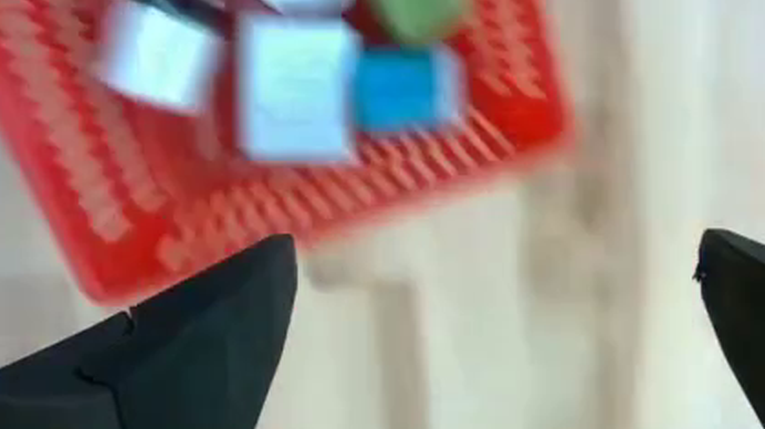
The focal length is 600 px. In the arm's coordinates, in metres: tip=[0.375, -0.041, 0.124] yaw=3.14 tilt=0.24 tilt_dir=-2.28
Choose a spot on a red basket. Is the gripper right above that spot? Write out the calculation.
Red basket: at (156, 203)
Going straight down, the gripper lands at: (449, 180)
Error right in the image ≈ -0.100 m
Error up in the image ≈ -0.011 m
Image right, in the arm's axes = (cos(yaw), sin(yaw)) = (cos(3.14), sin(3.14)) = (-1.000, 0.002)
Image up, in the arm's axes = (-sin(yaw), cos(yaw)) = (-0.002, -1.000)
Move = error right × image right + error up × image up = -0.100 × (-1.000, 0.002) + (-0.011) × (-0.002, -1.000) = (0.100, 0.011) m
Goal = tip + move = (0.375, -0.041) + (0.100, 0.011) = (0.475, -0.030) m
Distance to move = √(0.100² + 0.011²) = 0.101 m
Lined up (within 0.02 m)? 0.101 ≥ 0.02, so no
